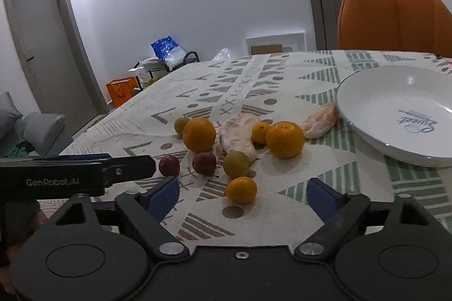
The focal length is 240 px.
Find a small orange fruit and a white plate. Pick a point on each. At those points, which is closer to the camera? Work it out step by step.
Small orange fruit: at (241, 191), depth: about 19.7 cm
White plate: at (422, 117), depth: about 23.4 cm
Comparison: 19.7 < 23.4
Answer: small orange fruit
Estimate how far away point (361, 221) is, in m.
0.073
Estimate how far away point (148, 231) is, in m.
0.063
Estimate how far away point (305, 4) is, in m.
1.503
